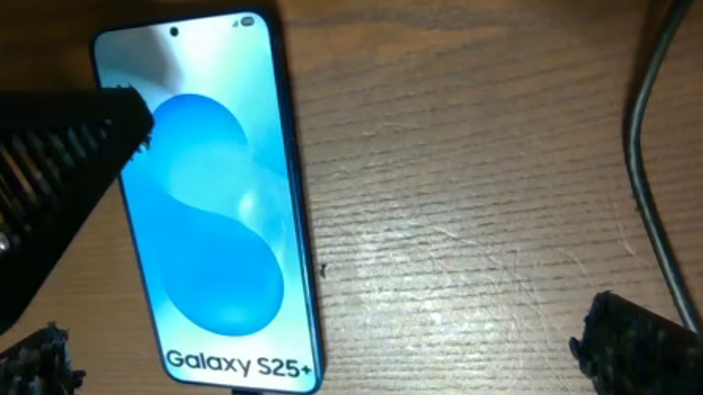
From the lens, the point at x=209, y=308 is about 207 millimetres away.
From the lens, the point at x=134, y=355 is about 234 millimetres away.
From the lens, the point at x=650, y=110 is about 163 millimetres away.
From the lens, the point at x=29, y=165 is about 129 millimetres away.
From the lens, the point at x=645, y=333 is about 82 millimetres away.
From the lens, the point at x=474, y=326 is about 198 millimetres away.
